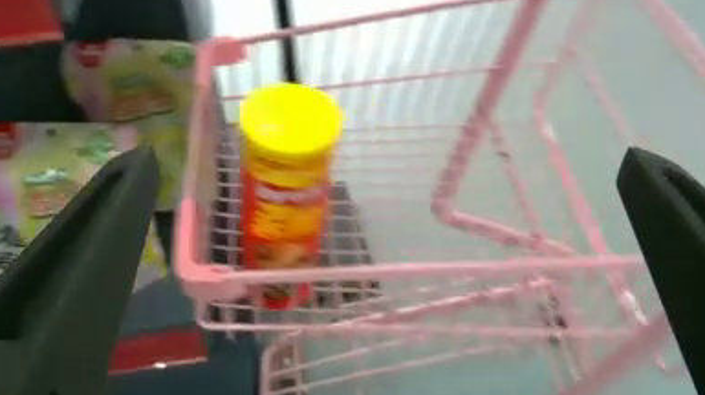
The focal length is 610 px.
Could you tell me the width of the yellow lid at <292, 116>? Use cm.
7.1 cm, roughly.
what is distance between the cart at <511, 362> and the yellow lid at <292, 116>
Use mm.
My estimate is 910 mm.
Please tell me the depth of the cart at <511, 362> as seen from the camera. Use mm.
Around 1156 mm.
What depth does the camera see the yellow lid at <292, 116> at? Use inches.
Estimated at 16.4 in.
